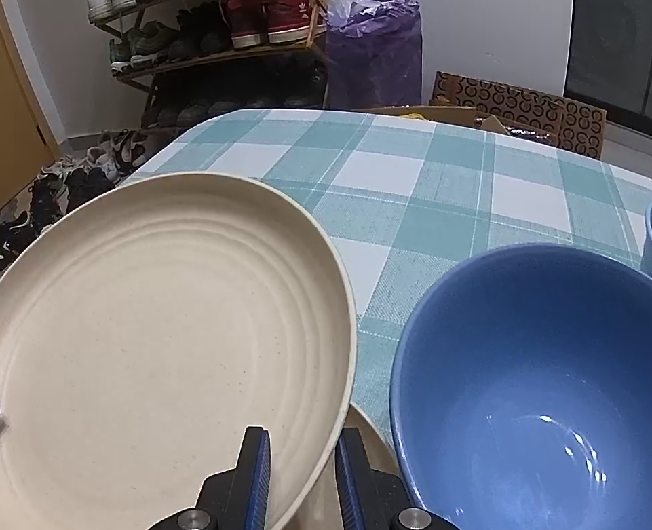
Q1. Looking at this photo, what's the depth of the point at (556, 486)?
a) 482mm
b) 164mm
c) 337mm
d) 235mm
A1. b)

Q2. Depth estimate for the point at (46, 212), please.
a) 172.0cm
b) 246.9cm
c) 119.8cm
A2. c)

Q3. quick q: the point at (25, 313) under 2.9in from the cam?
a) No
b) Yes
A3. a)

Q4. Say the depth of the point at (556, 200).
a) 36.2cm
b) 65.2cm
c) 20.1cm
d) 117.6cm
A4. a)

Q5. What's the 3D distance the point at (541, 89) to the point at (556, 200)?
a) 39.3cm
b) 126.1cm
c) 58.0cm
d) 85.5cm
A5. d)

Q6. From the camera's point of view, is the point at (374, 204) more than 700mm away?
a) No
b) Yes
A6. a)

